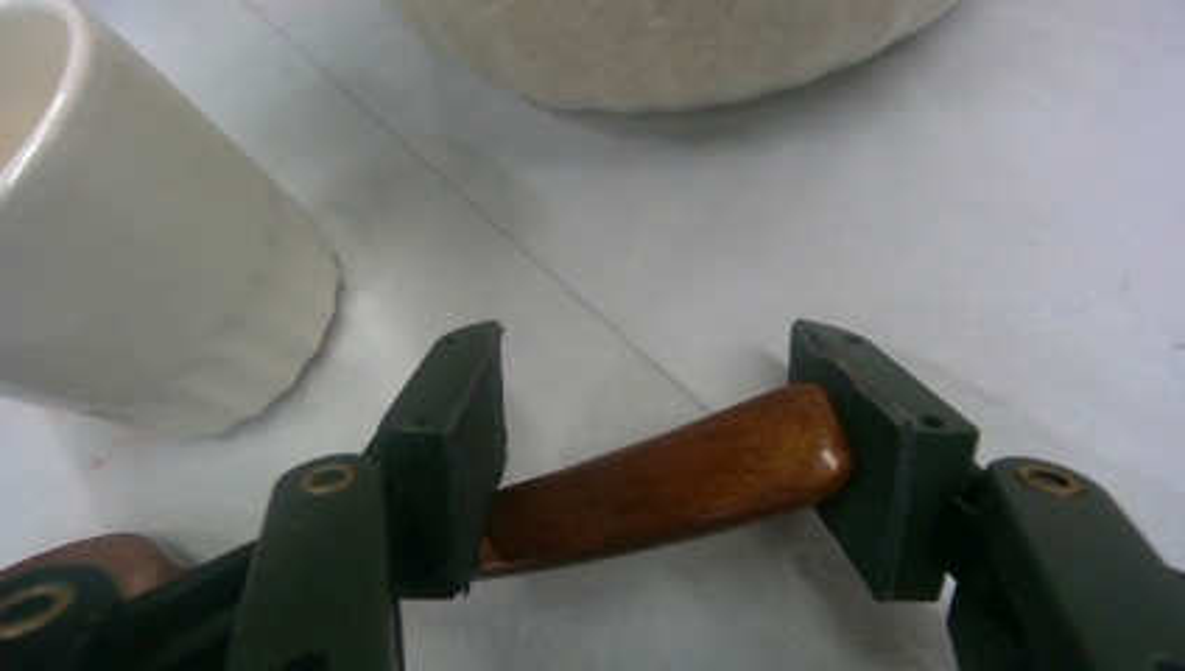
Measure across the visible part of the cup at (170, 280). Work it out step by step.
Actual size ≈ 7.0 cm
Edges: (170, 82), (170, 434)
Size in pixels = 434 - 82 = 352 px
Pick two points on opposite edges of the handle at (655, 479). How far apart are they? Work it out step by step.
Actual size ≈ 1.3 cm
Edges: (643, 444), (677, 538)
Size in pixels = √((677 - 643)² + (538 - 444)²) = 100 px
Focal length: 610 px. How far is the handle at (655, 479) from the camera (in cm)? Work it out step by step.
Depth = focal length × actual size / size in pixels = 610 × 1.3 / 100 = 7.9 cm
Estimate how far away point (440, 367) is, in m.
0.082
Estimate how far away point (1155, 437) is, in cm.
9.5
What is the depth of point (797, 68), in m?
0.114
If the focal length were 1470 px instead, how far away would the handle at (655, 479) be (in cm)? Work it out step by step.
Depth = focal length × actual size / size in pixels = 1470 × 1.3 / 100 = 19.1 cm
